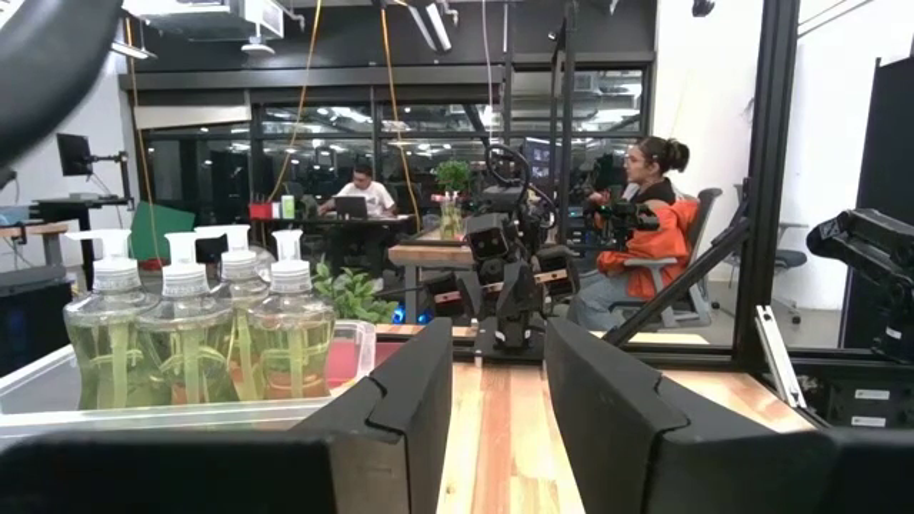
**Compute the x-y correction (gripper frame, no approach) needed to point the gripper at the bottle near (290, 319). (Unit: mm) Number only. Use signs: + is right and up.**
[-122, -84]

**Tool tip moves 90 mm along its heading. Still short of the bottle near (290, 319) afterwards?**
yes

